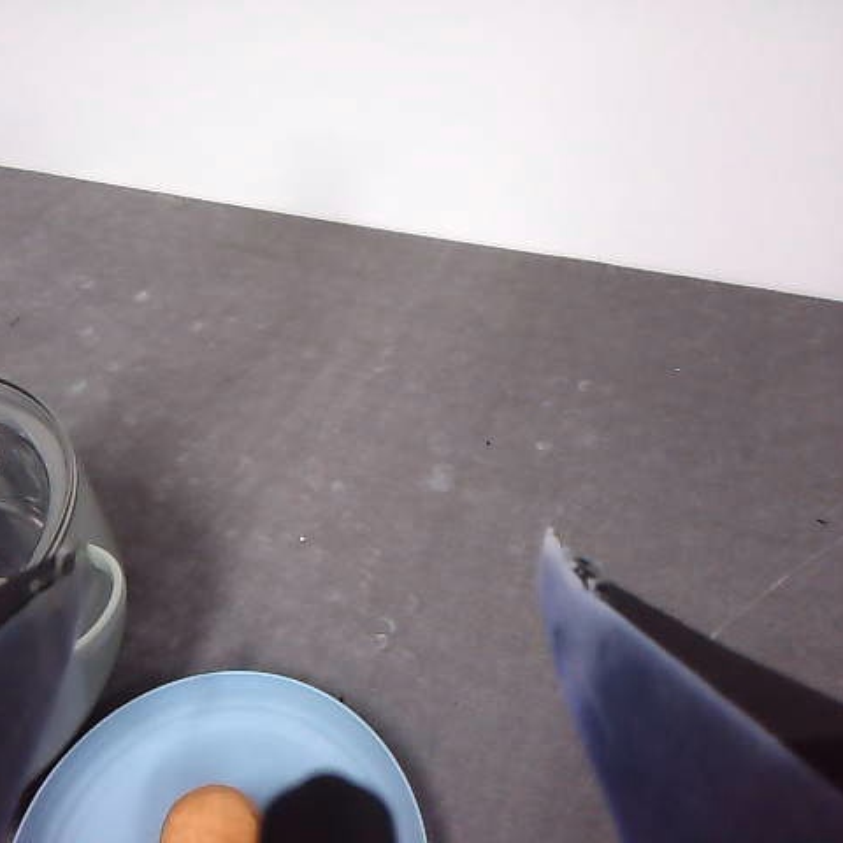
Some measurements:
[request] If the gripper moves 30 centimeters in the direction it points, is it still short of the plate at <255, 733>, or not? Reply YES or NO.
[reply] NO
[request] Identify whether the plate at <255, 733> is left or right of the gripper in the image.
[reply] left
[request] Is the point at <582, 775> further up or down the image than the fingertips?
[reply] down
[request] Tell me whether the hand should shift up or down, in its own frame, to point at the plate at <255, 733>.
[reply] down
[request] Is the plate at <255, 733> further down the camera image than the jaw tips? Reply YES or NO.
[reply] YES
